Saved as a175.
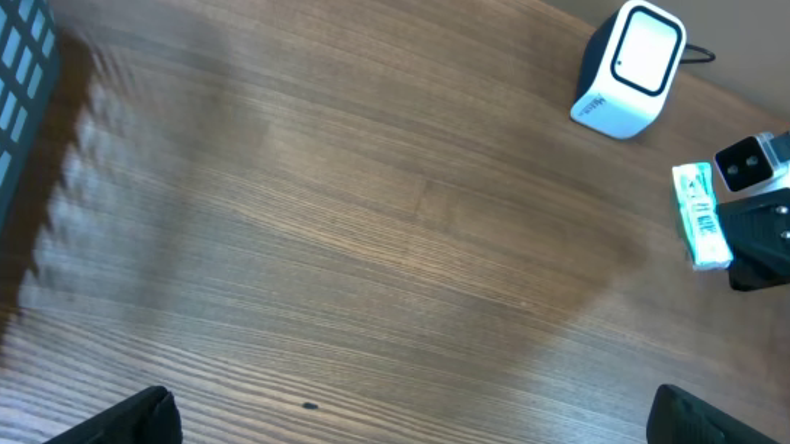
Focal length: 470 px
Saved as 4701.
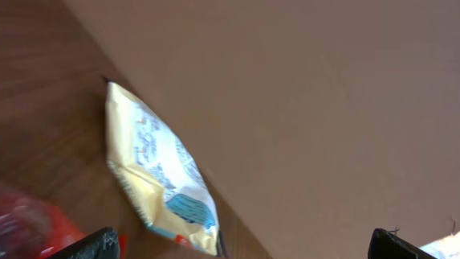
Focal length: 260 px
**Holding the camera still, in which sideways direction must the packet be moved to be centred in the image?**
right

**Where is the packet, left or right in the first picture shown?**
right

